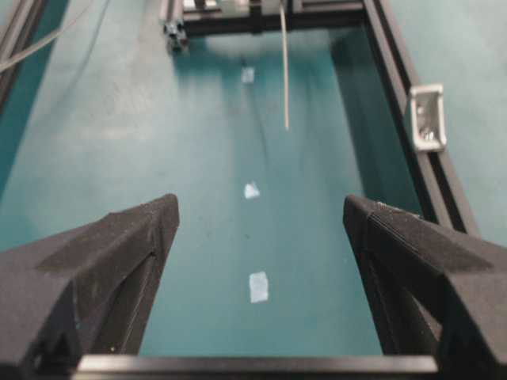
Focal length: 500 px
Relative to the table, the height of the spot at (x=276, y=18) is 2.6 cm.
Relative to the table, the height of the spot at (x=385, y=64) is 3.3 cm.
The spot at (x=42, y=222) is 0.0 cm above the table.
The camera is 26.1 cm above the table.
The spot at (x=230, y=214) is 0.0 cm above the table.
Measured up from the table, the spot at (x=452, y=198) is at 3.6 cm.
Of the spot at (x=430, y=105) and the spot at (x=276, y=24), the spot at (x=430, y=105) is higher.
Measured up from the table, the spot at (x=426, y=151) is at 3.5 cm.
